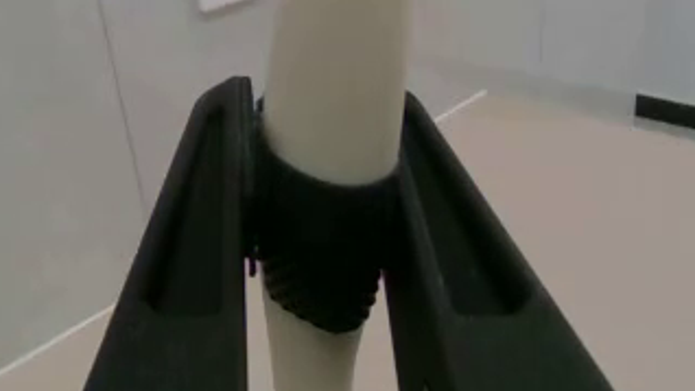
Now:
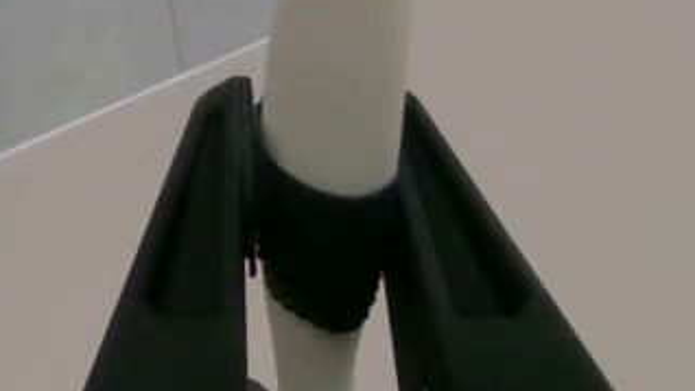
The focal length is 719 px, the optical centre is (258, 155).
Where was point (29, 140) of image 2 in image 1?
[25, 355]
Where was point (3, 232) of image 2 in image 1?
out of view
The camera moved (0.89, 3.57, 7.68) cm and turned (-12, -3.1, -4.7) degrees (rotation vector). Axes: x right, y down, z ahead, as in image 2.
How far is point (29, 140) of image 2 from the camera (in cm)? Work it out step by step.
Match in image 1: (25, 355)
Lens distortion: small
Corrected for the turn = (25, 355) rotated by (12, 3.1, 4.7) degrees = (65, 181)
Disparity in y = 181 - 140 = 41 px
Pixels from centre = 181 - 155 = 26 px
Depth = (focal length × move down - pixels from centre × move ahead) / disparity = (719 × 3.57 - 26 × 7.68) / 41 = (2566.83 - 199.68) / 41 = 2367.15 / 41 = 57.7 cm
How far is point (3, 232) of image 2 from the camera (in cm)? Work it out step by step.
Match in image 1: out of view, so can't triangulate
Estimated depth ≈ 49.8 cm
